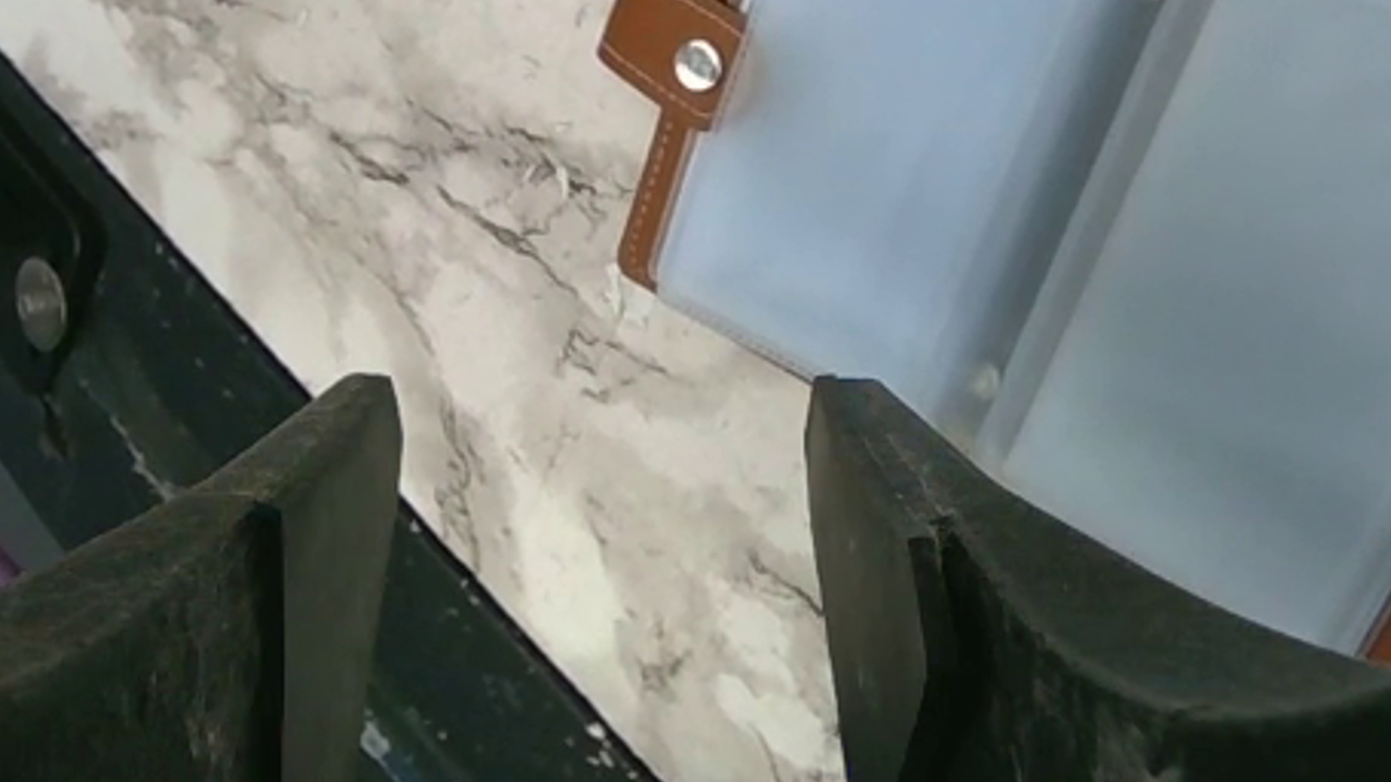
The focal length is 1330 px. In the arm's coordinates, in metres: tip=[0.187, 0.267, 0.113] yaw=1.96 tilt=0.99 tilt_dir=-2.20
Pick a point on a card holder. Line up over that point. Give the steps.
Card holder: at (1254, 200)
Going straight down, the gripper lands at: (958, 312)
Gap right in the picture ≈ 0.046 m
Gap up in the picture ≈ 0.020 m
Picture right, in the arm's axes = (cos(yaw), sin(yaw)) = (cos(1.96), sin(1.96)) = (-0.379, 0.925)
Picture up, in the arm's axes = (-sin(yaw), cos(yaw)) = (-0.925, -0.379)
Move = gap right × picture right + gap up × picture up = 0.046 × (-0.379, 0.925) + 0.020 × (-0.925, -0.379) = (-0.036, 0.035) m
Goal = tip + move = (0.187, 0.267) + (-0.036, 0.035) = (0.151, 0.302) m
Distance to move = √((-0.036)² + 0.035²) = 0.050 m
Lined up before the move (within 0.02 m)? 0.050 ≥ 0.02, so no
